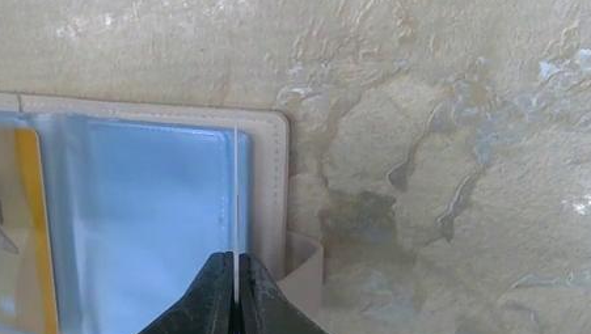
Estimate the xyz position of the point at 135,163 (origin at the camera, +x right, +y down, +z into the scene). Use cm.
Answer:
(-5.7, -0.1, 19.7)

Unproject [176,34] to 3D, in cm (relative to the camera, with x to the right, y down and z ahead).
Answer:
(-4.0, -4.4, 18.6)

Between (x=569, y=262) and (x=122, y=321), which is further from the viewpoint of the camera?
(x=122, y=321)

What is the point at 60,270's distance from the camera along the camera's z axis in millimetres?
216

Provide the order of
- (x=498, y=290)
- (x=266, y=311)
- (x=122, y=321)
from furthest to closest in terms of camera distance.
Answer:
(x=122, y=321) → (x=498, y=290) → (x=266, y=311)

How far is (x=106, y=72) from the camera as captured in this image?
0.196m

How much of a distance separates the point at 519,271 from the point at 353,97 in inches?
2.88

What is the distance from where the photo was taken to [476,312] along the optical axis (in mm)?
185

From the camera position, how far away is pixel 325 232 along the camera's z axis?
19.1 cm

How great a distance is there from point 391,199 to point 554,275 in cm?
5.3

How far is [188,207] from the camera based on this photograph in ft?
0.644

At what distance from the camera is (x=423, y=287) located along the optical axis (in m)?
0.187

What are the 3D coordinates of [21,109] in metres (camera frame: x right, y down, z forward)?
(-0.104, -0.022, 0.207)

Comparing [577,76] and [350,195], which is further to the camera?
[350,195]

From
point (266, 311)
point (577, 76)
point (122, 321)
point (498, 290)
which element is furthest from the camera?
point (122, 321)

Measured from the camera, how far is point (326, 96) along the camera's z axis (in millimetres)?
179

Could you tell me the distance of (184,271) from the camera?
7.97 inches

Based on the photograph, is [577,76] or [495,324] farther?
[495,324]

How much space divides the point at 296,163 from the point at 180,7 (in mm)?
64

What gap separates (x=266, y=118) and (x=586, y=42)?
0.304ft

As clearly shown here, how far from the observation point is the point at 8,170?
211 mm

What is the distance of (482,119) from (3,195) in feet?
0.579
